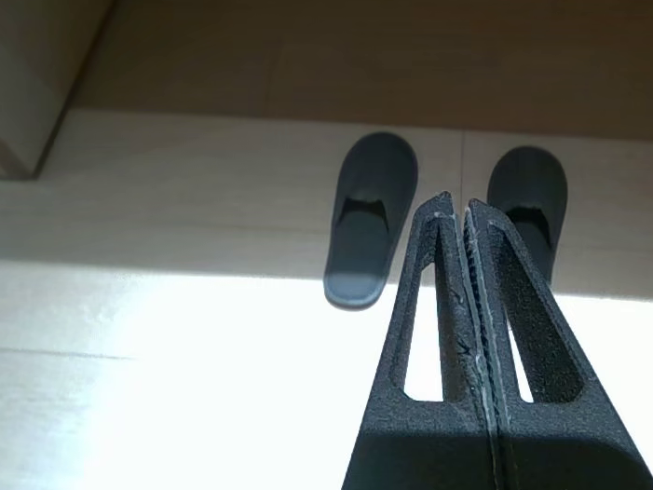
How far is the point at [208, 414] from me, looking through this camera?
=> 745 mm or so.
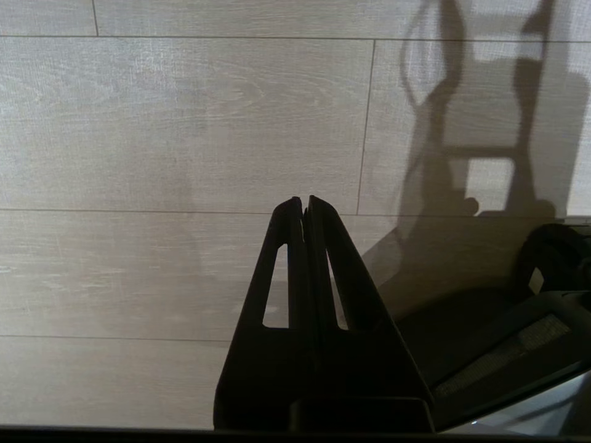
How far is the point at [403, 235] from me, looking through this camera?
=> 509 mm or so.
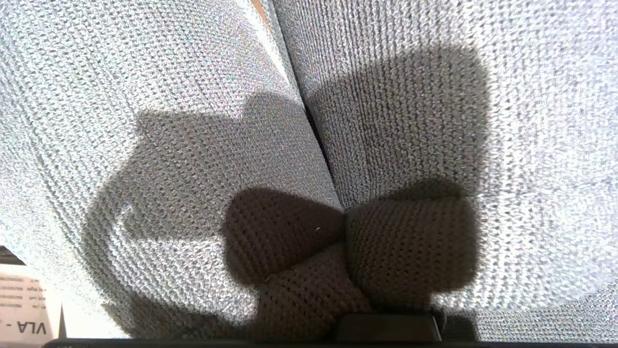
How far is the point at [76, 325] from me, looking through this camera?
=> 351 mm or so.
